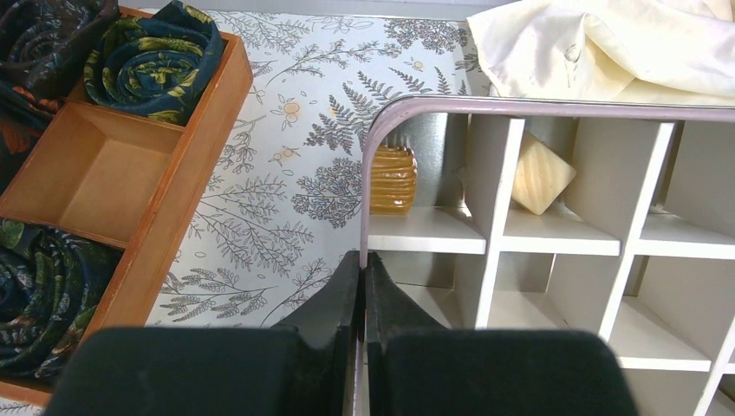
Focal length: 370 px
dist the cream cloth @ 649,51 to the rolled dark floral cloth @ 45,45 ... 47.3 centimetres
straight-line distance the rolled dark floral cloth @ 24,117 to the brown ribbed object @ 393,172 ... 24.9 centimetres
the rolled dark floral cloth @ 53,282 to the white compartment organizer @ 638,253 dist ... 27.0 centimetres
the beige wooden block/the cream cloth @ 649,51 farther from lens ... the cream cloth
